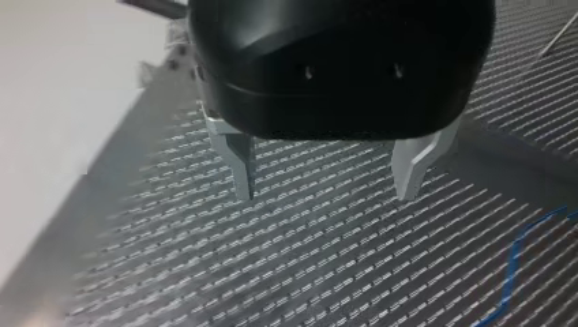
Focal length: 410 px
Between the spot at (515, 228) and the spot at (554, 82), the one lying at greater depth is the spot at (554, 82).
The vector from the spot at (75, 72) to the spot at (554, 82) has a length of 746 mm.
For the spot at (147, 170) versus the spot at (480, 200), closer to the camera is the spot at (147, 170).
Relative to the camera, the spot at (355, 274) sits at a depth of 420 mm.
Measured point to point, the spot at (480, 200) and the spot at (515, 228) are 52 mm apart.
The distance from the camera to the spot at (547, 247) is 507 mm.
